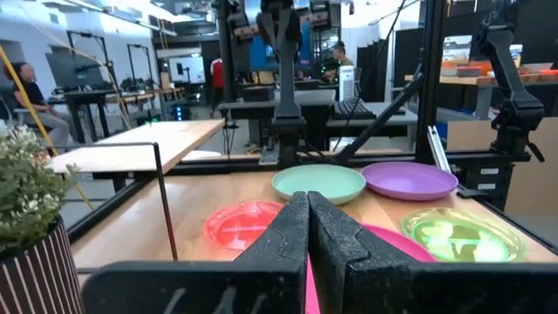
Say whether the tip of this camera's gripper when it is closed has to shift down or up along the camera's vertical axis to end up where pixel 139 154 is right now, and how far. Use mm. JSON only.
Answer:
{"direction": "up", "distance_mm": 27}

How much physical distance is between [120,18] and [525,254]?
17.422ft

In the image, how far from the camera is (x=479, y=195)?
21.74 inches

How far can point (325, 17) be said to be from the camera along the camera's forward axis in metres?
0.490

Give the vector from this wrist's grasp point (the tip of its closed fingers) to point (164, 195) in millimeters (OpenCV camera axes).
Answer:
(-154, 25, 238)

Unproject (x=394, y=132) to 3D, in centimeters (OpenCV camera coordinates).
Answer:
(36.5, -8.9, 90.6)

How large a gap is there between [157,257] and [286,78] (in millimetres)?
502

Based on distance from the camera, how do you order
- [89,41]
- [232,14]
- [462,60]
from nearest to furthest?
[232,14], [462,60], [89,41]

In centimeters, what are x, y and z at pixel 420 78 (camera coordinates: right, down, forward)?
(35.2, -20.4, 70.7)

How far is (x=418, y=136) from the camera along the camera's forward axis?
2.467 ft

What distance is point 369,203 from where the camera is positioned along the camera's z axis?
54.9cm

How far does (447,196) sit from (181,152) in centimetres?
51.2

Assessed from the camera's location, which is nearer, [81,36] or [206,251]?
[206,251]

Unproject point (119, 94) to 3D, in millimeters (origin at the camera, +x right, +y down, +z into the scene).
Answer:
(-2227, -902, 3874)

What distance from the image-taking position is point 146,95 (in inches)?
156.52

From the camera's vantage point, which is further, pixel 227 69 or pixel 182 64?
pixel 182 64

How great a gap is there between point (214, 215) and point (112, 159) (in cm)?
19.9

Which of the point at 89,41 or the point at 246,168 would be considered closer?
the point at 246,168

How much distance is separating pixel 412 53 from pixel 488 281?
3.847 metres

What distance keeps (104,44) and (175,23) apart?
3.656 ft

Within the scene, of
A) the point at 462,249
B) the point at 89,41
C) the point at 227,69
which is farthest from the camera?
the point at 89,41

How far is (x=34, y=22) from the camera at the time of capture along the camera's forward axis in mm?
3908

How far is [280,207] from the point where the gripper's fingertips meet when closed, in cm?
43.0

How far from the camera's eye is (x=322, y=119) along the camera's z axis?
1.089m

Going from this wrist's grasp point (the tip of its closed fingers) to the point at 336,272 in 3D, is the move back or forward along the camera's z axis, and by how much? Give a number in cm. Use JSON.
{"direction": "back", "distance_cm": 4.3}

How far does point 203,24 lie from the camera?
446.4cm

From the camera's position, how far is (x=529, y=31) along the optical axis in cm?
224.0
